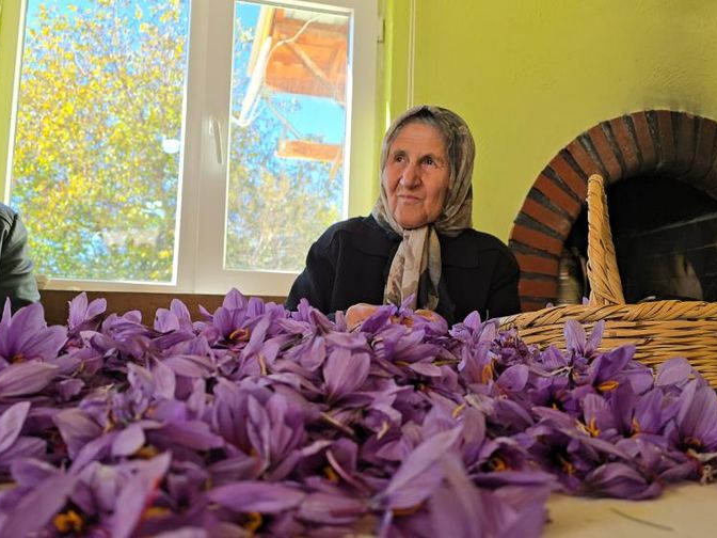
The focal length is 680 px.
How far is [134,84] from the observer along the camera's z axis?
6.62ft

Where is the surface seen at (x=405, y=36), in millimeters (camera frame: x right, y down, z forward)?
(150, -738, 2160)

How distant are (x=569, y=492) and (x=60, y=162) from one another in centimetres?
194

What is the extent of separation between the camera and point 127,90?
2.01 m

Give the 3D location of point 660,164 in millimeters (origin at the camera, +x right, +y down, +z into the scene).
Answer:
(988, -340, 2262)

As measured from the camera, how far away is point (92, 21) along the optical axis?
6.55ft

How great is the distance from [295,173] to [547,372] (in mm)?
1799

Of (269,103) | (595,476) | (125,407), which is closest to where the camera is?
(125,407)

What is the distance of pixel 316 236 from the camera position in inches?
85.8

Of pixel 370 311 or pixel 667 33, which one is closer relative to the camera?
pixel 370 311

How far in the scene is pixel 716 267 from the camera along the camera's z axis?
2.46m

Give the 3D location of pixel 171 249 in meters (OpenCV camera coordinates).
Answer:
(-0.57, -0.06, 2.02)

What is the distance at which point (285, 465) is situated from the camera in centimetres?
23

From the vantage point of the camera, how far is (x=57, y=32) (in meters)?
1.96

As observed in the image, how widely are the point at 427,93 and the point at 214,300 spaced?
94 centimetres

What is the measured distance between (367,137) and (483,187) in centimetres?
41

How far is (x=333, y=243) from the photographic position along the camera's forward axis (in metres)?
1.45

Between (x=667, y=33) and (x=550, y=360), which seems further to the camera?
(x=667, y=33)

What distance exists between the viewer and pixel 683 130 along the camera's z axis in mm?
2282

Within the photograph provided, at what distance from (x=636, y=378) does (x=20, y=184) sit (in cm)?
192

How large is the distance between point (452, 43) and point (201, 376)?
2099mm

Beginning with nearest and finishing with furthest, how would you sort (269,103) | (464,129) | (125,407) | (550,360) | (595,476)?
(125,407), (595,476), (550,360), (464,129), (269,103)

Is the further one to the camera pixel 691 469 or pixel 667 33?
pixel 667 33
